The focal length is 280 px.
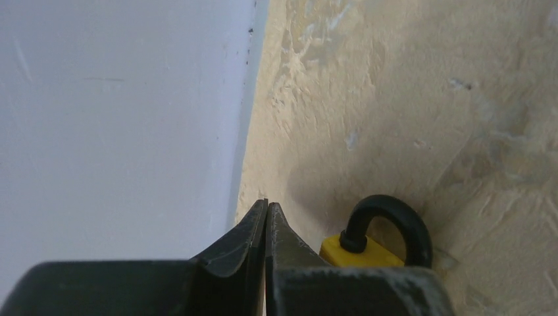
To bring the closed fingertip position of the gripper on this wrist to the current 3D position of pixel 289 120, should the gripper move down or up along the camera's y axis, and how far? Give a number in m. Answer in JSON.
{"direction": "up", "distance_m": 0.045}

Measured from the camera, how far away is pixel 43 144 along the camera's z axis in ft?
0.494

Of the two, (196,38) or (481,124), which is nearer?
(481,124)

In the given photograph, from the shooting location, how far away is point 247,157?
0.190m

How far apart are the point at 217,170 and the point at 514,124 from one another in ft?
0.687

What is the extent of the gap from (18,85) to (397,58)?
0.537 ft

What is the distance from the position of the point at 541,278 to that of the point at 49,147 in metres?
0.216

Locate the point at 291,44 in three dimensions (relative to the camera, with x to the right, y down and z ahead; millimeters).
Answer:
(4, -53, 129)

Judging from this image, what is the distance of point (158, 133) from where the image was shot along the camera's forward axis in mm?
188

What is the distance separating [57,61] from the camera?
0.433ft

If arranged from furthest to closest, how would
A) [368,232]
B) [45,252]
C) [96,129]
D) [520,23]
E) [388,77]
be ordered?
[45,252] > [96,129] > [368,232] > [388,77] > [520,23]

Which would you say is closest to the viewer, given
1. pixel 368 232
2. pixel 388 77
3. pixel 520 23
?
pixel 520 23

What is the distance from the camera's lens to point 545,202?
2.75 inches

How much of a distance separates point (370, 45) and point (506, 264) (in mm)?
79

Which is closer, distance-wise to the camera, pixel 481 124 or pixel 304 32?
pixel 481 124

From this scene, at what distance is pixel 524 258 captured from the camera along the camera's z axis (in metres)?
0.076

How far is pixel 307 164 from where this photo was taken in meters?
0.142

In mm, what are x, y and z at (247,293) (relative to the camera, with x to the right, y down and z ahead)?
(-8, 28, 60)

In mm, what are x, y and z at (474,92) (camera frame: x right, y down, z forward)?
(52, -18, 76)

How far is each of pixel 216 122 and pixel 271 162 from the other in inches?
2.66

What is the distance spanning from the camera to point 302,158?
0.472 feet

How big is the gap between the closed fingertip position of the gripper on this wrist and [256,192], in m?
0.047

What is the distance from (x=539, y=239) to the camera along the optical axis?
73 millimetres

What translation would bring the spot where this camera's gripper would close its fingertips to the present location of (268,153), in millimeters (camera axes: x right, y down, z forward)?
(-1, -29, 20)

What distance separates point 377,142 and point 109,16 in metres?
0.136

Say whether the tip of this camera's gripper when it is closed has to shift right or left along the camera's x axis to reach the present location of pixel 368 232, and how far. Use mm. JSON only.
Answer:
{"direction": "right", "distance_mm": 44}
